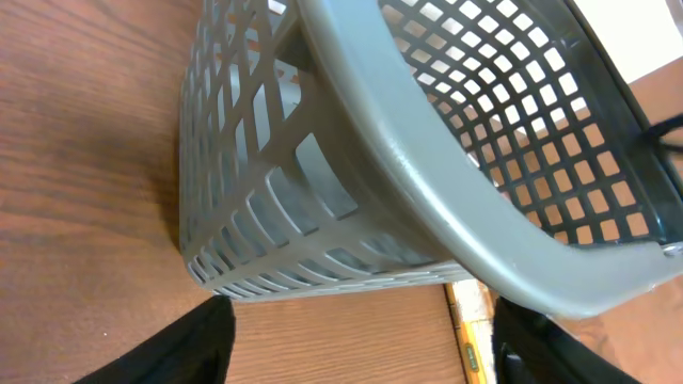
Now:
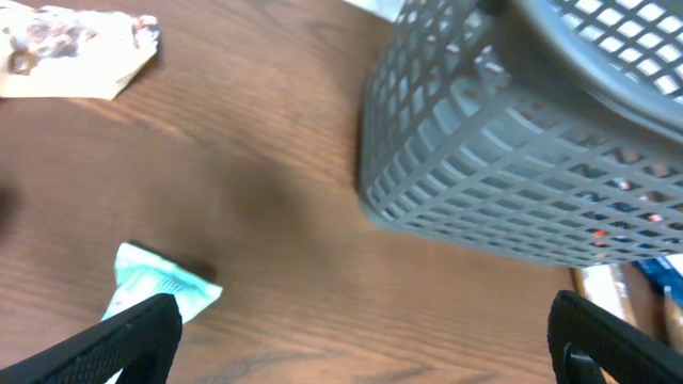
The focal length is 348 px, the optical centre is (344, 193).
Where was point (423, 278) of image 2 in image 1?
[284, 344]
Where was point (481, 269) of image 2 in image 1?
[352, 304]
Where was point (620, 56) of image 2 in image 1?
[475, 52]
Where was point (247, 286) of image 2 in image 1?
out of view
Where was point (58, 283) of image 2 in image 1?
out of view
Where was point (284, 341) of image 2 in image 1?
out of view
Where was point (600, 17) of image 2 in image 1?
[456, 9]
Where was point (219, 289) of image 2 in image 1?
out of view
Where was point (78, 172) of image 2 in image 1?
out of view
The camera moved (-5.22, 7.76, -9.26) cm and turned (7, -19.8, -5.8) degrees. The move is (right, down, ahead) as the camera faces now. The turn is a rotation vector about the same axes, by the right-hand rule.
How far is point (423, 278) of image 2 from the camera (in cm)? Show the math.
Match in image 1: (284, 344)
Lens distortion: small
Without the rotation = (284, 344) rotated by (-7, 19.8, 5.8) degrees = (387, 395)
Disparity in y = 395 - 278 = 117 px
Pixels from centre = 395 - 193 = 202 px
Depth = (focal length * move down - pixels from centre * move ahead) / disparity = (348 * 7.76 - 202 * (-9.26)) / 117 = (2700.48 - (-1870.52)) / 117 = 4571 / 117 = 39.1 cm
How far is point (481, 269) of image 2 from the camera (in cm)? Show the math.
Match in image 1: (352, 304)
Lens distortion: small
Without the rotation = (352, 304) rotated by (-7, 19.8, 5.8) degrees = (467, 370)
Disparity in y = 370 - 269 = 101 px
Pixels from centre = 370 - 193 = 177 px
Depth = (focal length * move down - pixels from centre * move ahead) / disparity = (348 * 7.76 - 177 * (-9.26)) / 101 = (2700.48 - (-1639.02)) / 101 = 4339.5 / 101 = 43.0 cm
